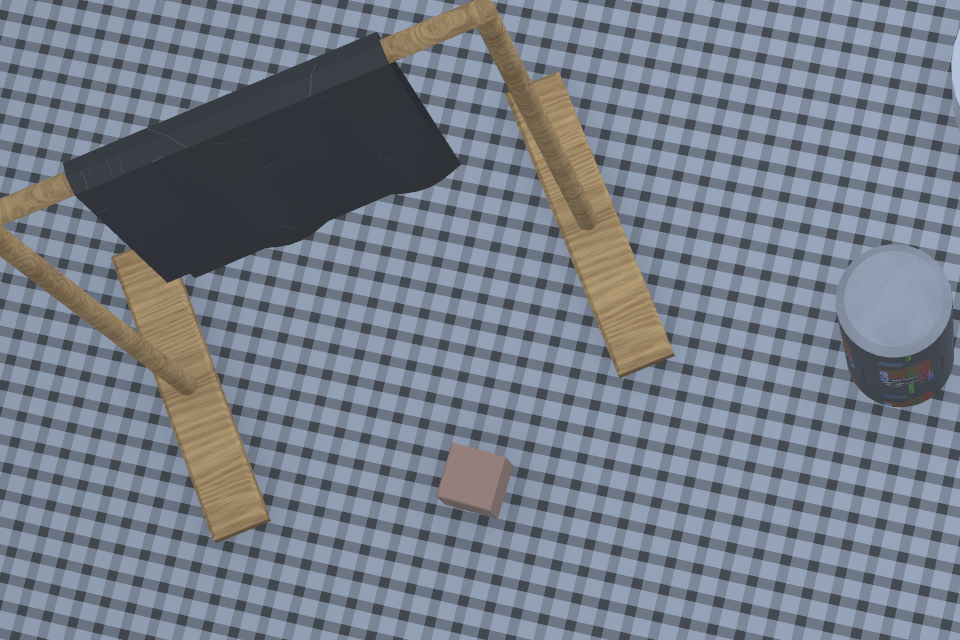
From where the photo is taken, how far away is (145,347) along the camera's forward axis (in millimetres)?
1496

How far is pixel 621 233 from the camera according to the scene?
5.177 ft

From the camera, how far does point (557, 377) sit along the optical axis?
1.579 metres

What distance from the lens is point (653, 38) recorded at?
1.609 meters

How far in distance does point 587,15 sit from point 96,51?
0.860 ft

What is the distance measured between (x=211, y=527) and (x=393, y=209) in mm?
189

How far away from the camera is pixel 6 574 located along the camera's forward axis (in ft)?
5.256

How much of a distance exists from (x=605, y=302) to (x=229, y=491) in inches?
8.38

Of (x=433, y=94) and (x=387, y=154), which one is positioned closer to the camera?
(x=387, y=154)

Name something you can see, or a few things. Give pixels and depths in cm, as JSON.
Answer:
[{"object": "can", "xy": [896, 324], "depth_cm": 142.3}]

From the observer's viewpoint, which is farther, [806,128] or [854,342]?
[806,128]

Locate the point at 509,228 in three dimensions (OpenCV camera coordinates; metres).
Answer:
(0.015, -0.047, 1.600)

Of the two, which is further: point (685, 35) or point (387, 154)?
point (685, 35)

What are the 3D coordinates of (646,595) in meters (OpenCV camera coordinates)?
(0.083, 0.137, 1.549)

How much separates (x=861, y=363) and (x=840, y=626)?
0.145 meters

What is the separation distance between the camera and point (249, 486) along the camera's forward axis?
5.183 feet

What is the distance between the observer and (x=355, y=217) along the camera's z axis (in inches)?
63.52

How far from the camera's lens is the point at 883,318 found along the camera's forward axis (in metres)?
1.424
